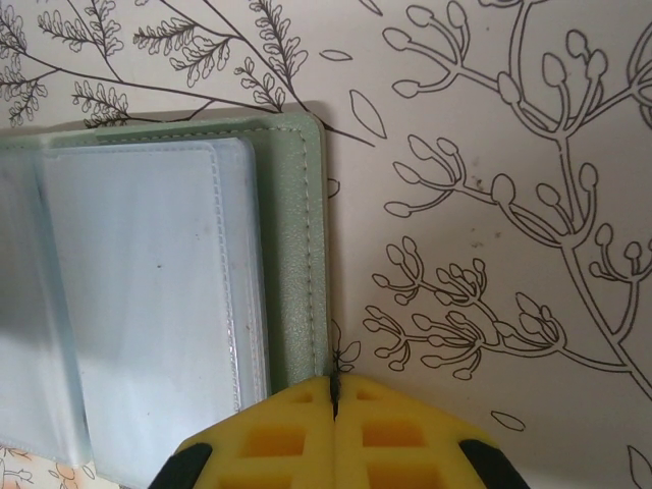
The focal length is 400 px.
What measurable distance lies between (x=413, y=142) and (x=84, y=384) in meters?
0.112

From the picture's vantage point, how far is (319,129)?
0.080m

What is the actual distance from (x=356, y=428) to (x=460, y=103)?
0.060 meters

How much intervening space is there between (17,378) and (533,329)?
0.480 ft

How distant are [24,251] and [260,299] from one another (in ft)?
0.241

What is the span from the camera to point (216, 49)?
0.283 ft

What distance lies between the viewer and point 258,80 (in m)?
0.085

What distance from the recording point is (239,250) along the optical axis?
0.084m

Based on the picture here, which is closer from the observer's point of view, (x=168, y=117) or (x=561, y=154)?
(x=561, y=154)

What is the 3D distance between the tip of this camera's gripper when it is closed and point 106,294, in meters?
0.063

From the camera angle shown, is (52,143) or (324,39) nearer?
(324,39)

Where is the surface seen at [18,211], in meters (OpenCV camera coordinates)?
(-0.084, -0.009, 0.106)

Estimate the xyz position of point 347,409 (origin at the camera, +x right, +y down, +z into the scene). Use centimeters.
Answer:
(0.3, 3.0, 7.3)

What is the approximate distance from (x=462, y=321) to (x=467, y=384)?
14 millimetres

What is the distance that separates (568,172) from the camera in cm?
6.9

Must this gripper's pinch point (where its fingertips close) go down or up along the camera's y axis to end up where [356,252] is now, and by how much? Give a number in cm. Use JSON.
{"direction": "up", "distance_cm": 3.4}

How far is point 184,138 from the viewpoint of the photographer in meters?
0.092

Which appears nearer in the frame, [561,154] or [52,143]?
[561,154]

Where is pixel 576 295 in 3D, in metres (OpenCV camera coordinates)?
(0.046, 0.010, 0.073)

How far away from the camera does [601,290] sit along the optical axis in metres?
0.071

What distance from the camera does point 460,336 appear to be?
0.082 metres

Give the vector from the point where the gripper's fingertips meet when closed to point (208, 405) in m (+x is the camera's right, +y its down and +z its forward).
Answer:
(-0.031, 0.004, 0.004)

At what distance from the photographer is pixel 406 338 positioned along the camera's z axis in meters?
0.086

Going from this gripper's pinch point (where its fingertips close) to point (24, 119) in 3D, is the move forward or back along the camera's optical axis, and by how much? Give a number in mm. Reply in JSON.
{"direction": "forward", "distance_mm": 17}
